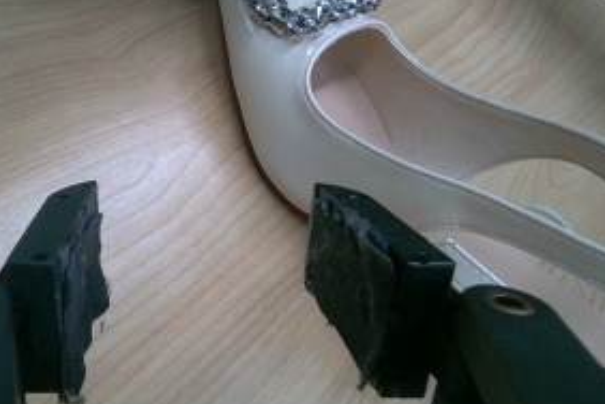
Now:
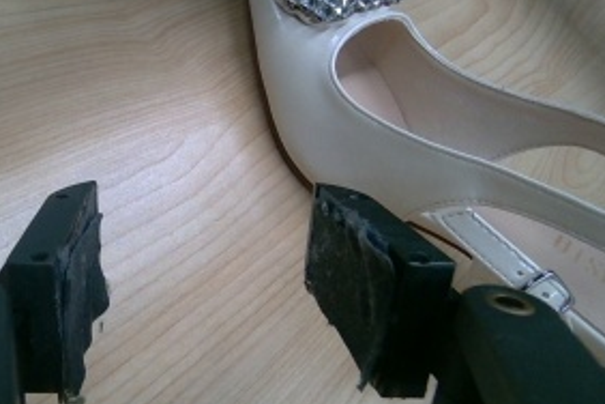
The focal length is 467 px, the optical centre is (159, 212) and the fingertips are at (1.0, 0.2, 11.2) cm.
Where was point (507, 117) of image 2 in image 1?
[489, 127]
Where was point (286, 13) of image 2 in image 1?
[258, 25]
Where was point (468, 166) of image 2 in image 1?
[449, 189]
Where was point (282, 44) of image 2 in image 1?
[255, 57]
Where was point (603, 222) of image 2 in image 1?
[586, 252]
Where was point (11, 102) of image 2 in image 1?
out of view
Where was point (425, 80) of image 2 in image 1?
[406, 88]
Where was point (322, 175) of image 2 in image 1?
[300, 193]
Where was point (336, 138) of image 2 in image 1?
[312, 156]
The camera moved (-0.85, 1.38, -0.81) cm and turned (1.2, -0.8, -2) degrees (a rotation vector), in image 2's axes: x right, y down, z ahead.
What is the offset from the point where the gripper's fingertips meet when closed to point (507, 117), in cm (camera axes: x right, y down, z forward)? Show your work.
Same point in image 1: (489, 127)
Lens distortion: small
Without the rotation = (489, 127) rotated by (-1.2, 0.8, 2) degrees = (500, 148)
Shift in y = 148 - 117 = 31 px
Pixels from centre = 148 - 212 = -64 px
Depth = (focal length * move down - pixels from centre * move ahead) / shift = (467 * 1.38 - (-64) * (-0.81)) / 31 = (644.46 - 51.84) / 31 = 592.62 / 31 = 19.1 cm
Right of the camera ≈ 14.4 cm
Down from the camera ≈ -4.0 cm
From the fingertips = (right, down, depth) - fingertips = (14.4, -4.0, 19.1) - (1.0, 0.2, 11.2) = (13.4, -4.2, 7.9) cm
Between the fingers? no
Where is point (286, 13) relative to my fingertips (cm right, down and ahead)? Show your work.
Same point in image 1: (258, 25)
Lens distortion: small
Without the rotation = (258, 25) rotated by (-1.2, 0.8, 2) degrees = (270, 39)
Shift in y = 39 - 13 = 26 px
Pixels from centre = 39 - 212 = -173 px
Depth = (focal length * move down - pixels from centre * move ahead) / shift = (467 * 1.38 - (-173) * (-0.81)) / 26 = (644.46 - 140.13) / 26 = 504.33 / 26 = 19.4 cm
Right of the camera = (x - centre x) * depth / focal length = (286 - 159) * 19.4 / 467 = 5.3 cm
Down from the camera = (y - centre y) * depth / focal length = (13 - 212) * 19.4 / 467 = -8.3 cm
From the fingertips = (right, down, depth) - fingertips = (5.3, -8.3, 19.4) - (1.0, 0.2, 11.2) = (4.3, -8.5, 8.2) cm
Between the fingers? no
